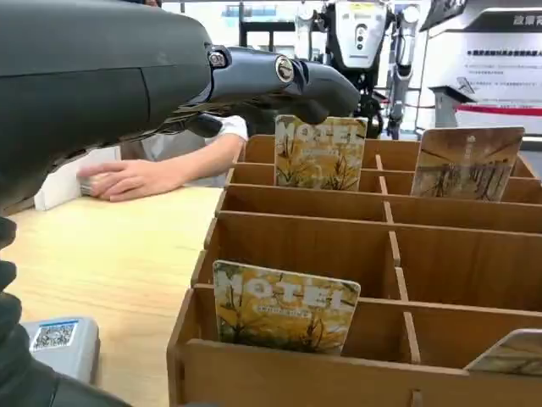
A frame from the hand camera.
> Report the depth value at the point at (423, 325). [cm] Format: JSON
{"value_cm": 15.5}
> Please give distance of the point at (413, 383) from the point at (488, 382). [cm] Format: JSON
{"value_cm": 2.5}
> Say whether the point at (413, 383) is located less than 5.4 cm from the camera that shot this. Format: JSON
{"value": false}
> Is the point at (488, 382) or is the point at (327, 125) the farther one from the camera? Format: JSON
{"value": "point at (327, 125)"}
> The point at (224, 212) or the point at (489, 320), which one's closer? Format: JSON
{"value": "point at (489, 320)"}
